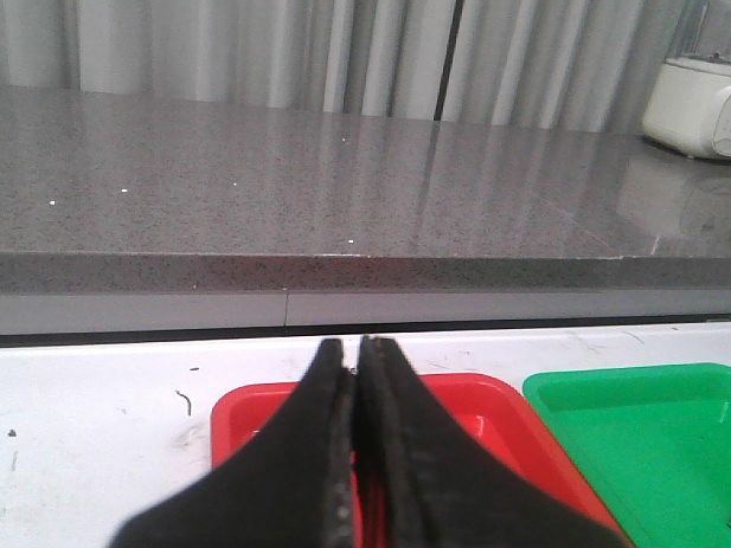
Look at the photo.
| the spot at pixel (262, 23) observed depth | 42 in |
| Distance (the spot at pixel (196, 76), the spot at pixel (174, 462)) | 33 in |
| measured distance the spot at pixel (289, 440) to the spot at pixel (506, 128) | 50 in |
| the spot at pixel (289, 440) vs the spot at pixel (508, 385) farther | the spot at pixel (508, 385) |
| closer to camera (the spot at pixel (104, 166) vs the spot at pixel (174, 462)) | the spot at pixel (174, 462) |
